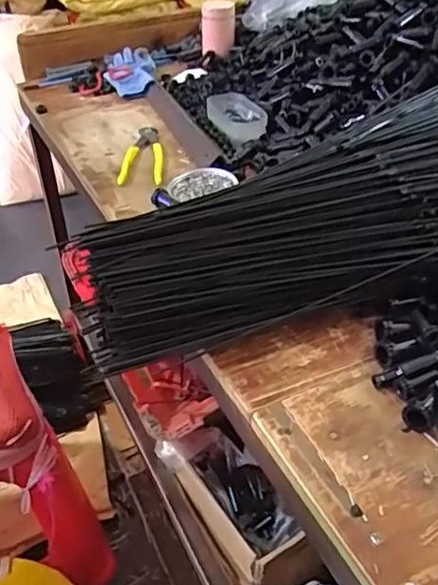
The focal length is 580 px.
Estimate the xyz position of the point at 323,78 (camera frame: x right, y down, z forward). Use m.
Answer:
(0.154, -0.315, 0.852)

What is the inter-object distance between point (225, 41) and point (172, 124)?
30.3cm

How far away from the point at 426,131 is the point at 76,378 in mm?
1005

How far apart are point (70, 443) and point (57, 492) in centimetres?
42.2

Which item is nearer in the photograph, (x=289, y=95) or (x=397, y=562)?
(x=397, y=562)

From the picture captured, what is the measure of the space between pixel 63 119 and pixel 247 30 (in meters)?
0.413

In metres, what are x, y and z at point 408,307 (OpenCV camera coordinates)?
(0.180, 0.014, 0.563)

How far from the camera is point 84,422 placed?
136.1cm

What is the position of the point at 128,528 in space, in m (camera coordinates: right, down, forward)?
(-0.183, 0.474, 1.177)

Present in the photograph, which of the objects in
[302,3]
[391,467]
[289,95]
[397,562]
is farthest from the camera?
[302,3]

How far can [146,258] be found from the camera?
52.6cm

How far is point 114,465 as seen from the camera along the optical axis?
128.4 centimetres

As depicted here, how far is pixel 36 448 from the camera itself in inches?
34.13

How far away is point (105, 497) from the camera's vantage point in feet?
3.907

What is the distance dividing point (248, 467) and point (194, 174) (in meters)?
0.554

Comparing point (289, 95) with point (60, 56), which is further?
point (60, 56)

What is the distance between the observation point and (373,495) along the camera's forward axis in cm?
43.4

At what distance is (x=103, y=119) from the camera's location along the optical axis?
93.9 centimetres

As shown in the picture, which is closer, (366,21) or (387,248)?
(387,248)

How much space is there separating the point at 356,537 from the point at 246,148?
1.873 ft

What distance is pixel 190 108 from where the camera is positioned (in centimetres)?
95.3

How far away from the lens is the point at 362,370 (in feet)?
1.724

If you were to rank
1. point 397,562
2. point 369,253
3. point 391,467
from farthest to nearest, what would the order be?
point 369,253 → point 391,467 → point 397,562
